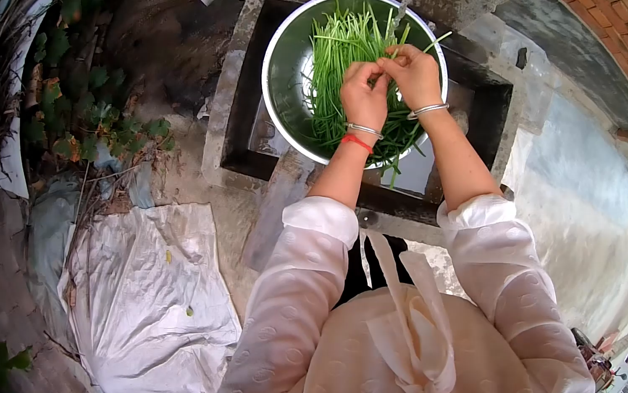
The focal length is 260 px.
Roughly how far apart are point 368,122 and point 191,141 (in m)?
1.122

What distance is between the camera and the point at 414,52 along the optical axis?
30.6 centimetres

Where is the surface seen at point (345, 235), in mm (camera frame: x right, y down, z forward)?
(42, 53, 343)

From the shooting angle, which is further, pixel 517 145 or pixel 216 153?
pixel 517 145

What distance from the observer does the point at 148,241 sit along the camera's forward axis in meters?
1.356

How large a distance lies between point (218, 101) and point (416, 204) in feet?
2.044

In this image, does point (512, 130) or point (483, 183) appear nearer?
point (483, 183)

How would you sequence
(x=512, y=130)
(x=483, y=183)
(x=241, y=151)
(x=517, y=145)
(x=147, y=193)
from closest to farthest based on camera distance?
(x=483, y=183) → (x=512, y=130) → (x=241, y=151) → (x=517, y=145) → (x=147, y=193)

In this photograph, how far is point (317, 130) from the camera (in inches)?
20.73

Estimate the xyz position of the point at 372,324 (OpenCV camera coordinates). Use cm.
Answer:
(6.2, 14.2, 25.5)

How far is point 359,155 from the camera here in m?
0.359

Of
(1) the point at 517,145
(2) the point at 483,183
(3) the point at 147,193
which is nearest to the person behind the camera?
(2) the point at 483,183

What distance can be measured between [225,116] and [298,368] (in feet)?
1.839

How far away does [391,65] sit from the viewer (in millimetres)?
325

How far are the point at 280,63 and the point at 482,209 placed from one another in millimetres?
421

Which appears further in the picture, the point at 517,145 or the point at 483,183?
the point at 517,145

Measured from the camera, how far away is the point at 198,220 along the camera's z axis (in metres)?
1.324

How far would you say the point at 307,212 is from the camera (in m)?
0.339

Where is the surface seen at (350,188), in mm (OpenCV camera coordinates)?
(50, -11, 352)

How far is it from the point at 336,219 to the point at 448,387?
0.791 feet

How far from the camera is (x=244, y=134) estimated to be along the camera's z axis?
0.730 meters

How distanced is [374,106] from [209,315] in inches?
60.81

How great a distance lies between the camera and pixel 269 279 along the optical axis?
311 millimetres
